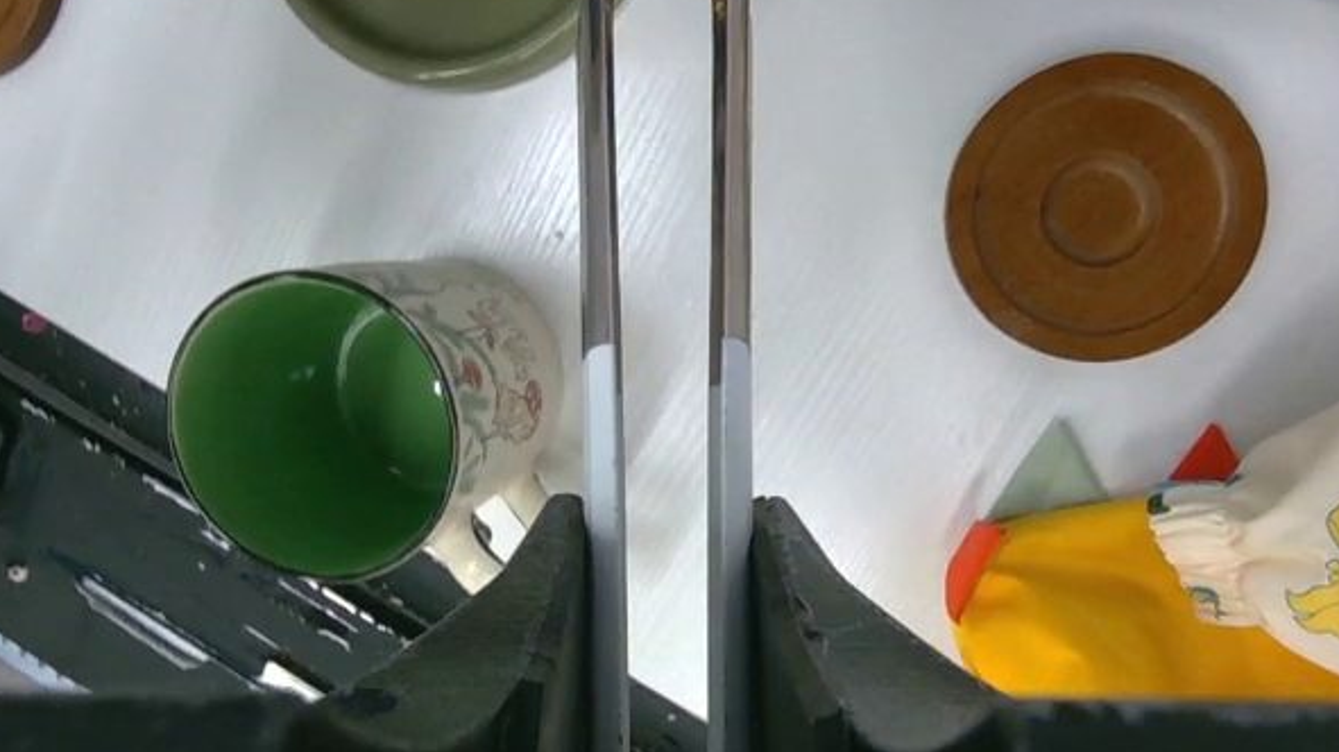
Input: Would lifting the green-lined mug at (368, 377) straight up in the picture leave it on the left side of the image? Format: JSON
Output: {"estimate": "yes"}
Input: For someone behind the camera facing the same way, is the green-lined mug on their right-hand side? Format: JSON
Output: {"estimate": "no"}
